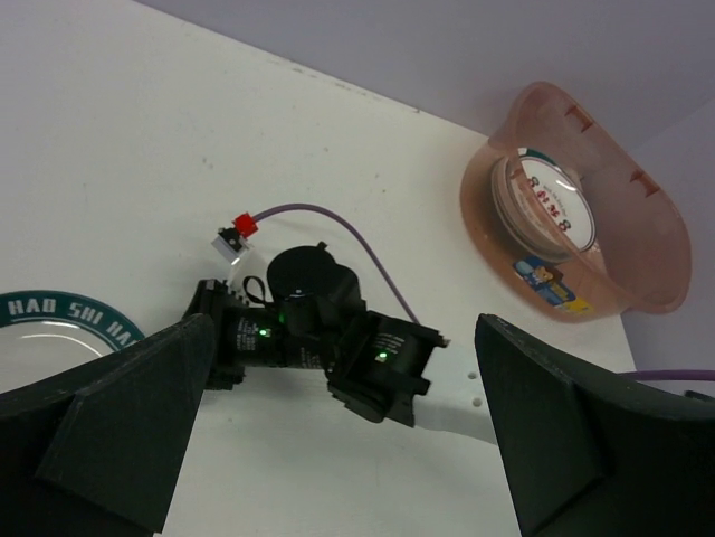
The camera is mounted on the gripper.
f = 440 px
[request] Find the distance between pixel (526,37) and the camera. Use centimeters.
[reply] 68.1 centimeters.
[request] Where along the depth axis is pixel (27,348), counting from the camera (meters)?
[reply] 0.383 meters.
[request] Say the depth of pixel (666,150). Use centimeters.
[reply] 87.4 centimeters.
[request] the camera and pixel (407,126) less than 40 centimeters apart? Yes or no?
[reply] No.
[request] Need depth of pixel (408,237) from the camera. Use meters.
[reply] 0.655 meters.
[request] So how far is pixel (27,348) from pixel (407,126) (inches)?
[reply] 24.2 inches.
